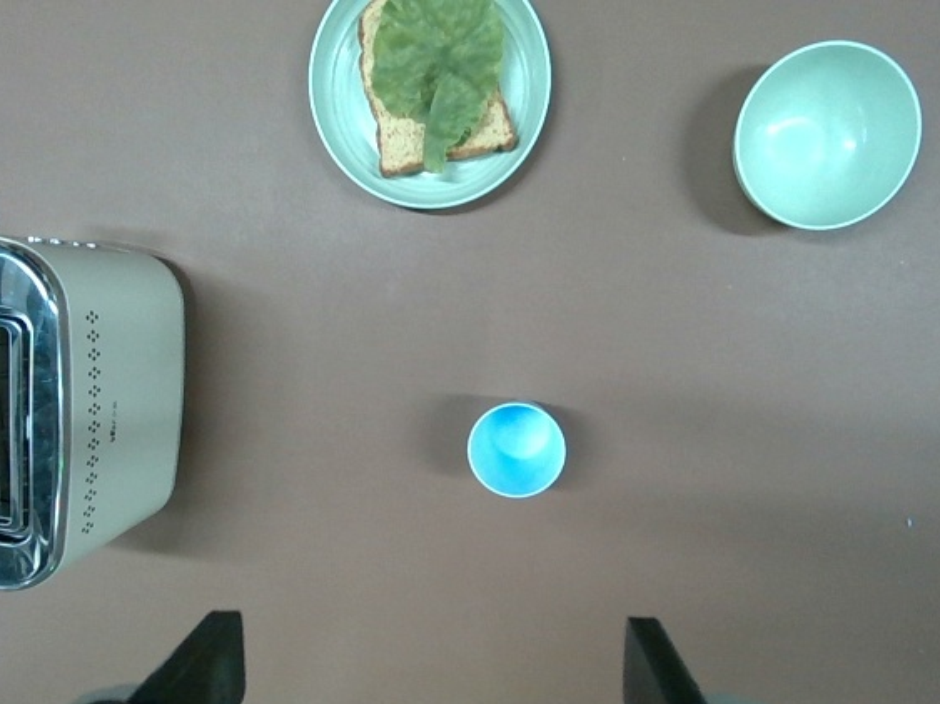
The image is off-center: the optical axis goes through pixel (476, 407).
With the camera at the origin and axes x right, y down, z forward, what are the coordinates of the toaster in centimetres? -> (-27.8, -5.0, 43.0)
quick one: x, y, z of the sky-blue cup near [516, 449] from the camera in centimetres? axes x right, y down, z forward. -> (3.7, 3.8, 59.3)
